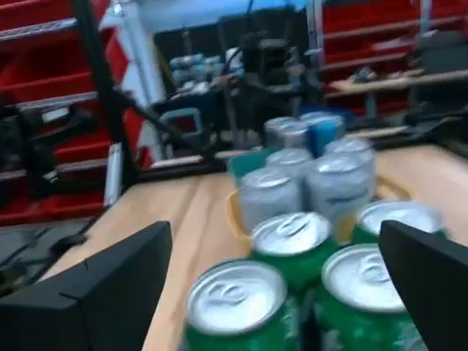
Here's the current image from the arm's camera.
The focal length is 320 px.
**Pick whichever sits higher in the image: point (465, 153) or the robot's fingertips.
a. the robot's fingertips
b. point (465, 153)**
b.

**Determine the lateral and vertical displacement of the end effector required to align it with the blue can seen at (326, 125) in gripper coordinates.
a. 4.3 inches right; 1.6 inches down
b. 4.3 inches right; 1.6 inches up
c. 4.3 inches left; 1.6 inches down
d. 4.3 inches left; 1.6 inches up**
a.

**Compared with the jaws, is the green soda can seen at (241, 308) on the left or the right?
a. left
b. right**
a.

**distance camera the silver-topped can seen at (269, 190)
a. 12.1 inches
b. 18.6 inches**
a.

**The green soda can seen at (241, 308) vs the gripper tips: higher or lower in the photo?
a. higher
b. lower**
b.

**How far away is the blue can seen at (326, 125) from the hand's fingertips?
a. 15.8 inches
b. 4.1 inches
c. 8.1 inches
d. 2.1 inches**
a.

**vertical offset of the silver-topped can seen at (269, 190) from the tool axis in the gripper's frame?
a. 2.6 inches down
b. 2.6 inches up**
a.

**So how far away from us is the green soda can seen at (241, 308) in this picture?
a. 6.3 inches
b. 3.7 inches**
a.

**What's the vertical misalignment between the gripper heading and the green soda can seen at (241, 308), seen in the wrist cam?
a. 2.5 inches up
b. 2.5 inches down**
b.

